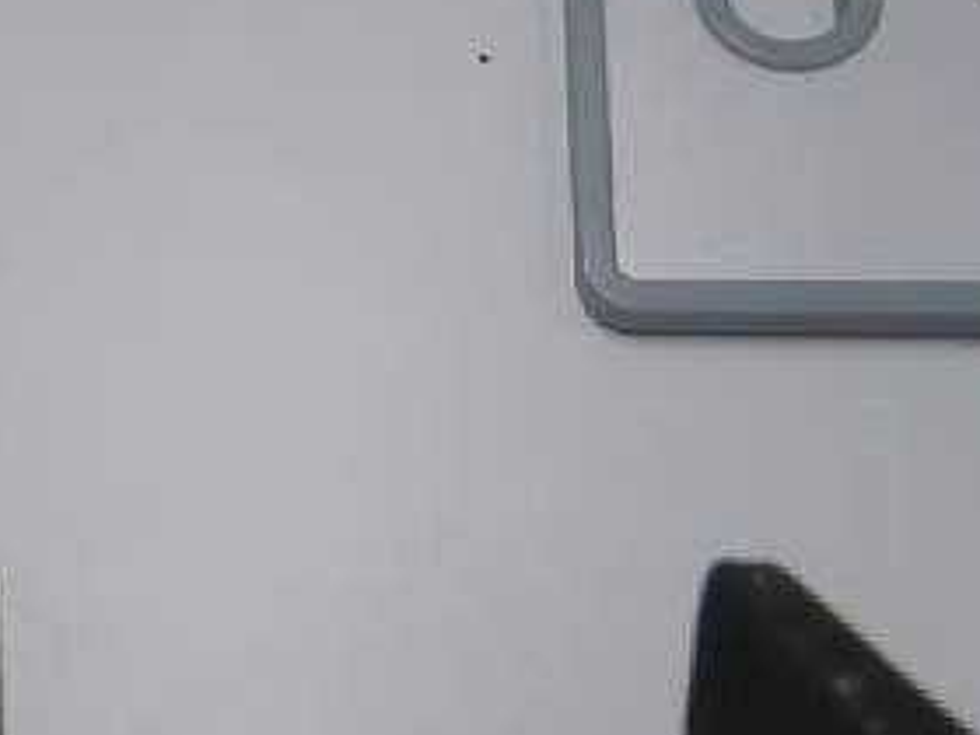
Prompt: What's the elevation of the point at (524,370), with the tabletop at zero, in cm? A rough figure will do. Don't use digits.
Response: zero centimetres

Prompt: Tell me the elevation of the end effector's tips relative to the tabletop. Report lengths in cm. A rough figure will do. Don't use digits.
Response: twenty-one centimetres

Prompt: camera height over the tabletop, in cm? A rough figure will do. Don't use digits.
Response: thirty-three centimetres

